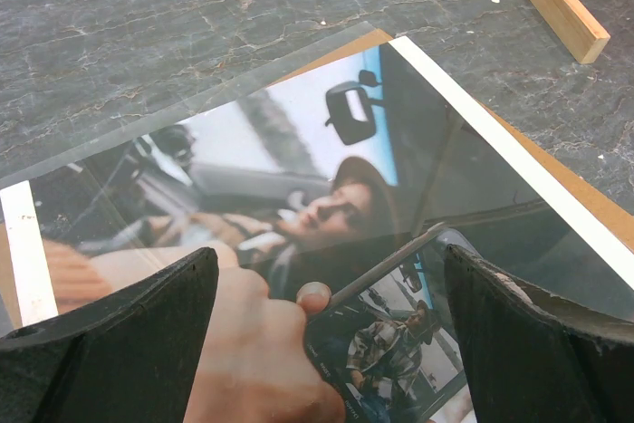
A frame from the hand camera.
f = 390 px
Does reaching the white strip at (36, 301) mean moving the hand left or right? left
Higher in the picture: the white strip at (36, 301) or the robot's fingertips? the robot's fingertips
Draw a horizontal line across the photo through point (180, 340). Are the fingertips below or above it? above
